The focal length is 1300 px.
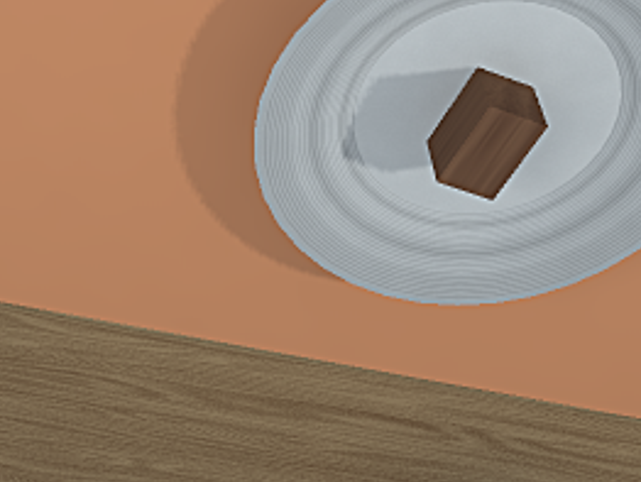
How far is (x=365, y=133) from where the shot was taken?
0.504 m

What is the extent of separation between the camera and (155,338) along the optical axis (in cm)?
176.3

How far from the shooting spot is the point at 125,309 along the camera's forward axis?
565mm

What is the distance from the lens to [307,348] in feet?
1.944

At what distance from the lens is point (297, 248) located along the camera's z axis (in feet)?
1.801
